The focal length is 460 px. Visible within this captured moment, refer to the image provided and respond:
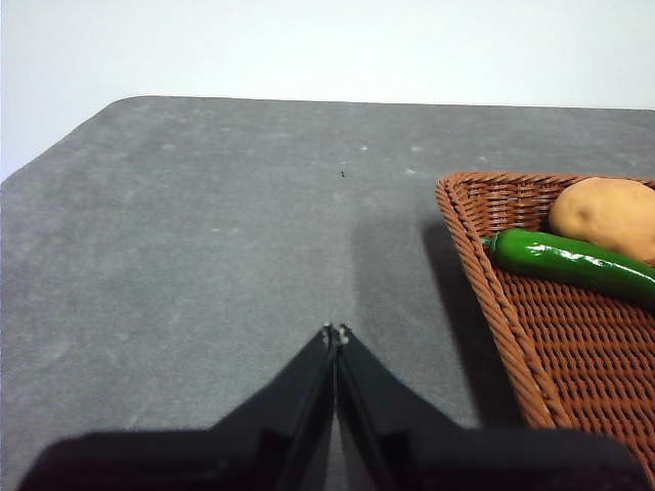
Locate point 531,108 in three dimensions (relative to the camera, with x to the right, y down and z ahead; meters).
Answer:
(0.314, -0.220, 0.748)

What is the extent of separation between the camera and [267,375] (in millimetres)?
270

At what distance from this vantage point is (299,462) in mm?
79

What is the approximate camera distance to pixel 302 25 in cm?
68.0

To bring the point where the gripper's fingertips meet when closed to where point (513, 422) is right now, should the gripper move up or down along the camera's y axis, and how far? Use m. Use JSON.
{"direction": "down", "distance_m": 0.068}

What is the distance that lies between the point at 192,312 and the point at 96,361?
2.50 inches

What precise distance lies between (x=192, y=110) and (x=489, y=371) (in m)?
0.58

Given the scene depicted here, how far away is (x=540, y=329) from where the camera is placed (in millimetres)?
294

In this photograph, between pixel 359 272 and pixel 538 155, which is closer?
pixel 359 272

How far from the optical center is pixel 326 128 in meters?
0.64

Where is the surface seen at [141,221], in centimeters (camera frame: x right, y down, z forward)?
(-17.0, -2.2, 41.0)

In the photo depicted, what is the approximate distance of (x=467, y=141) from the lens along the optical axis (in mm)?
614

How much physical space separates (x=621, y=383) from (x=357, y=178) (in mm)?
319

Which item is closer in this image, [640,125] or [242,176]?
[242,176]

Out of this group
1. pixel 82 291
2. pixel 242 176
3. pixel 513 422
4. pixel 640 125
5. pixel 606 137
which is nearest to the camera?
pixel 513 422

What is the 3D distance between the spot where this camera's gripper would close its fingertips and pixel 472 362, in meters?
0.18

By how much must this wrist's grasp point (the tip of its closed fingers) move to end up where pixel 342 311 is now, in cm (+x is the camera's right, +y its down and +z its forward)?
(0.5, 1.8, 18.8)

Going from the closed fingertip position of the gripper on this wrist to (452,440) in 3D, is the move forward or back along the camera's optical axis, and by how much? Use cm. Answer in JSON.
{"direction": "back", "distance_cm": 7.7}

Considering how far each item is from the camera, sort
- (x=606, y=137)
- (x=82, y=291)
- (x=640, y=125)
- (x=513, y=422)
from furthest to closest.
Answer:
(x=640, y=125), (x=606, y=137), (x=82, y=291), (x=513, y=422)

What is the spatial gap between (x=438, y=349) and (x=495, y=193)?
0.486 ft

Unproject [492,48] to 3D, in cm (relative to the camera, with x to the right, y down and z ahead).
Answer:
(24.0, -30.2, 71.4)

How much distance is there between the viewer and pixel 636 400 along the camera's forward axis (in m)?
0.25

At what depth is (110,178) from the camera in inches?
18.91

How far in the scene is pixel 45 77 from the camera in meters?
0.70

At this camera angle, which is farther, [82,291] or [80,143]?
[80,143]

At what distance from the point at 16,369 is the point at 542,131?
0.66m

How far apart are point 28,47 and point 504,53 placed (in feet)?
2.31
